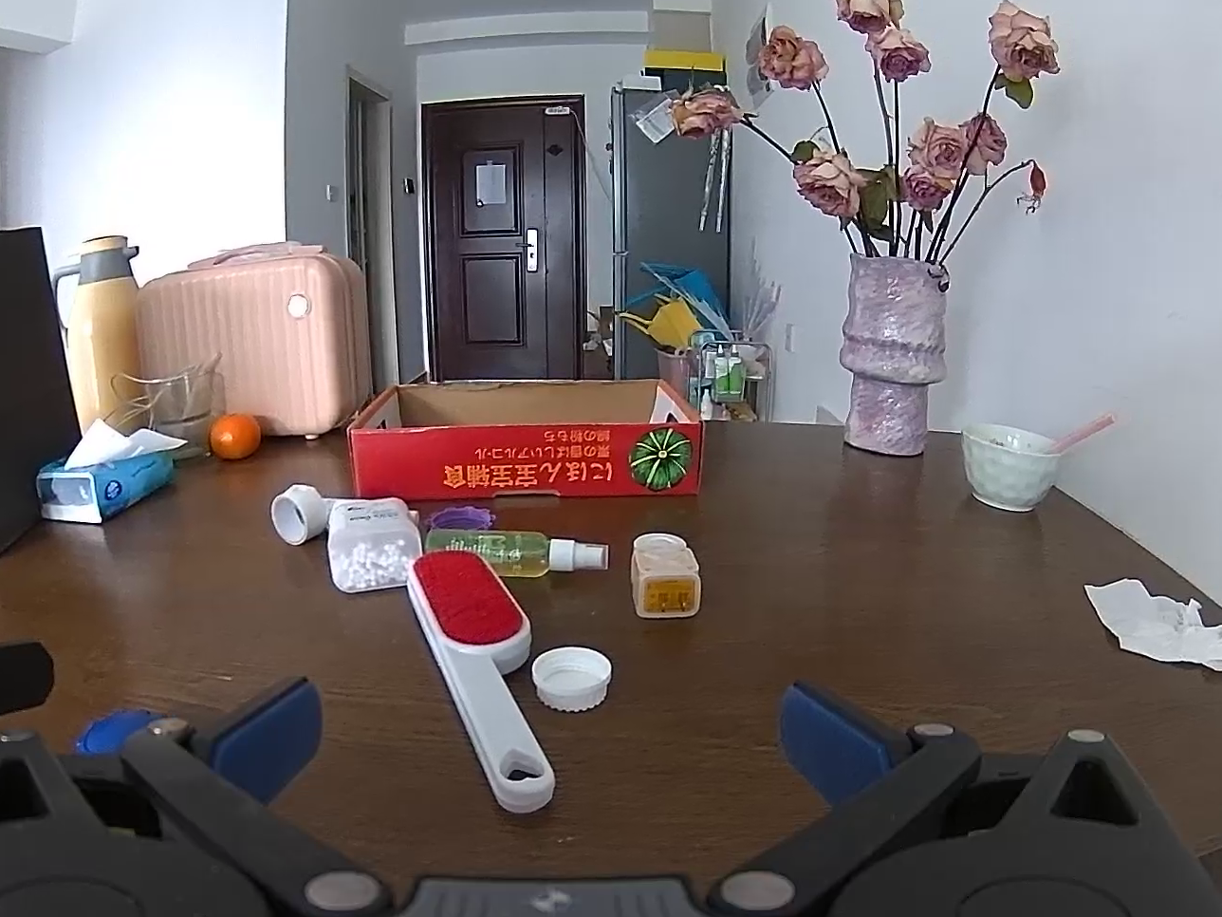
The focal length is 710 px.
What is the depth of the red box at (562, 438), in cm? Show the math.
Real size ≈ 32.5 cm
Edges: (349, 443), (702, 436)
Size in the image = √((702 − 349)² + (443 − 436)²) = 353 px
Depth = focal length × real size ÷ size in the image = 710 × 32.5 ÷ 353 = 65.4 cm
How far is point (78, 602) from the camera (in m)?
0.461
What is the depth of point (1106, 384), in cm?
59.1
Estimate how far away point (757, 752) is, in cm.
32.2
